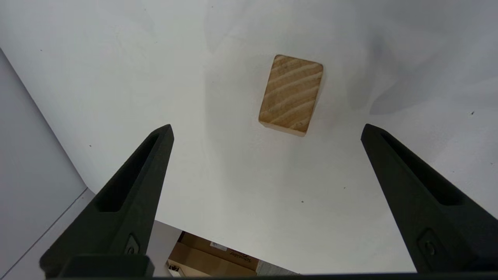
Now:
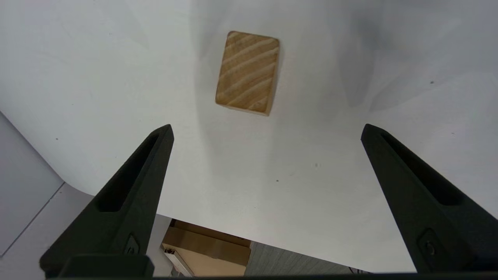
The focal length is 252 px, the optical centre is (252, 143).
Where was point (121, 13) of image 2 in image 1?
[175, 33]
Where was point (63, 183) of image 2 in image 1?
[85, 189]
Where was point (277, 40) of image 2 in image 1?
[321, 65]
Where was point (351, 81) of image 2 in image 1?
[390, 108]
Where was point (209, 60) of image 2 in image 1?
[251, 80]
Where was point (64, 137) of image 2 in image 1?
[96, 145]
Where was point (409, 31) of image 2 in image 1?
[453, 64]
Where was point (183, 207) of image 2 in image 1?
[201, 221]
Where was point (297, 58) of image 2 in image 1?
[339, 83]
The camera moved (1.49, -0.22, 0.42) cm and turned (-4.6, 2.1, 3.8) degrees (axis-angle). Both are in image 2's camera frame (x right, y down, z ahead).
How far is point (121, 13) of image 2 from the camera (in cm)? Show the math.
Same point in image 1: (175, 33)
Lens distortion: small
Without the rotation = (175, 33) rotated by (4.6, -2.1, -3.8) degrees = (153, 12)
Disparity in x = 153 - 121 = 32 px
Pixels from centre = 153 - 252 = -99 px
Depth = (focal length × move right - pixels from centre × move ahead) / disparity = (252 × 1.49 - (-99) × 0.42) / 32 = (375.48 - (-41.58)) / 32 = 417.06 / 32 = 13.0 cm
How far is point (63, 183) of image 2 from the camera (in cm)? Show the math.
Same point in image 1: (85, 189)
Lens distortion: small
Without the rotation = (85, 189) rotated by (4.6, -2.1, -3.8) degrees = (77, 181)
Disparity in x = 77 - 63 = 14 px
Pixels from centre = 77 - 252 = -175 px
Depth = (focal length × move right - pixels from centre × move ahead) / disparity = (252 × 1.49 - (-175) × 0.42) / 14 = (375.48 - (-73.5)) / 14 = 448.98 / 14 = 32.1 cm
